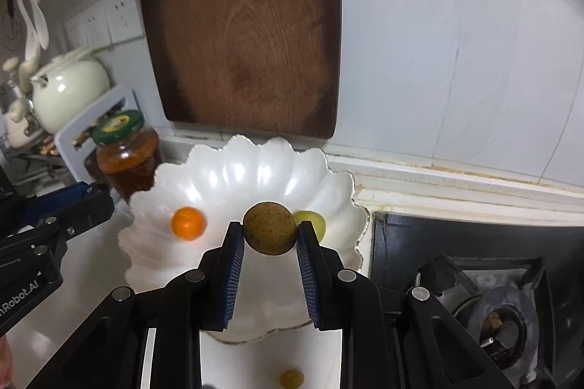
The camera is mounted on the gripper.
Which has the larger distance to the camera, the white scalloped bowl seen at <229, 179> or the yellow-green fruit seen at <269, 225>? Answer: The white scalloped bowl
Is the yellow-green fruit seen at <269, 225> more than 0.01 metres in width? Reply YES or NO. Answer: YES
